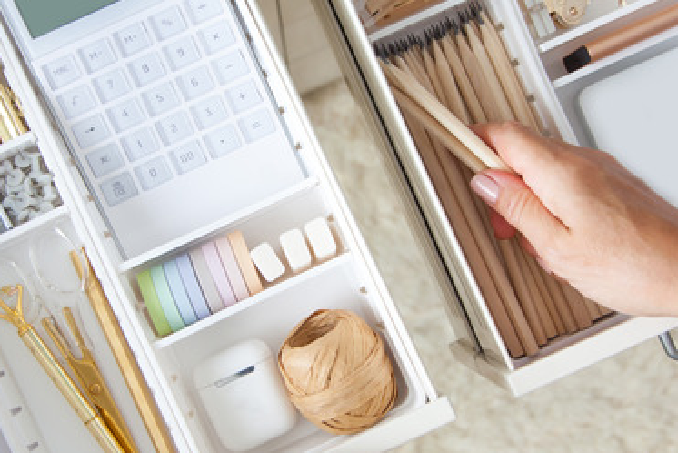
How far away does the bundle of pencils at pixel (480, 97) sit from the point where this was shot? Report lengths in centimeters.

55.9

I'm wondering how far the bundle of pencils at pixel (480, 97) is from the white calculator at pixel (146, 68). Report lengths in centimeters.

17.7

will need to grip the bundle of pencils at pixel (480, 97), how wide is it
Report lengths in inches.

2.4

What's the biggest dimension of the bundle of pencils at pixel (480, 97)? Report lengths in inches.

6.9

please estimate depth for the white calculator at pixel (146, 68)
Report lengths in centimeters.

52.8

